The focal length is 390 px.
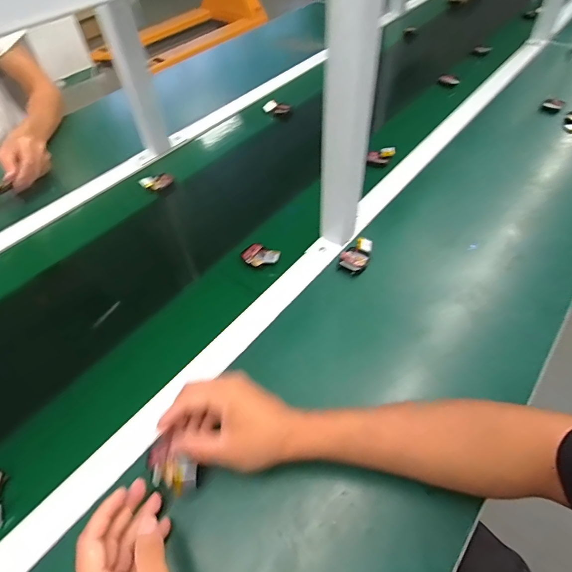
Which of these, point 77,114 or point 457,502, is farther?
point 77,114

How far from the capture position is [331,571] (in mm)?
348

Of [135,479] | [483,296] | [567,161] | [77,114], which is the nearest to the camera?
[135,479]

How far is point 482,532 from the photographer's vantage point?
1.786 feet

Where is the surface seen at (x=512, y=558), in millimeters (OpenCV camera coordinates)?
(301, 361, 516)

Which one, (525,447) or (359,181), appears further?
(359,181)

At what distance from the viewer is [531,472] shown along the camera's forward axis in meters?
0.327

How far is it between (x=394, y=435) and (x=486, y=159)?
2.197 ft

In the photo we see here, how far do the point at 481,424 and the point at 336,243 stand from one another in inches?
12.78

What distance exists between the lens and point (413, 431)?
1.124 ft

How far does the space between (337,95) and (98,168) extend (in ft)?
2.708

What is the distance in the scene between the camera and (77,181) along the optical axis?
3.367 feet

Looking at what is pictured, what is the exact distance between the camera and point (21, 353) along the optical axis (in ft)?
2.339

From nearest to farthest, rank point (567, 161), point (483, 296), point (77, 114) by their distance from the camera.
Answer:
point (483, 296) → point (567, 161) → point (77, 114)

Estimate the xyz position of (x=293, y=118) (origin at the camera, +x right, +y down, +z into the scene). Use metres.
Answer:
(0.017, -0.372, 0.865)

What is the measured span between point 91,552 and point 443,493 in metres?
0.304

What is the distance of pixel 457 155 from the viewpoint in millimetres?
858

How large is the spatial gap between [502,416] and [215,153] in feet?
2.440

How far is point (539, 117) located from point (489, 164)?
139 millimetres

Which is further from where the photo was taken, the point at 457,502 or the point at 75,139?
the point at 75,139

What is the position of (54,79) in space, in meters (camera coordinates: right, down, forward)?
(-1.250, -1.116, 2.107)

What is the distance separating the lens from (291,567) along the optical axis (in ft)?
1.138

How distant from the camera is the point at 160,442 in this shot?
1.202 ft
